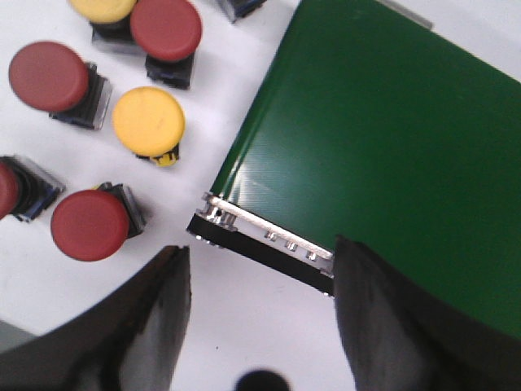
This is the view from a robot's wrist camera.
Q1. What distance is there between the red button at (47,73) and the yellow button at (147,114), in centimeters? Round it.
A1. 5 centimeters

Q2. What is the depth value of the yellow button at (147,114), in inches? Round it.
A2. 9 inches

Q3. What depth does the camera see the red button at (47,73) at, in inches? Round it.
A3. 8 inches

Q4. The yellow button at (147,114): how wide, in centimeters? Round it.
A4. 4 centimeters

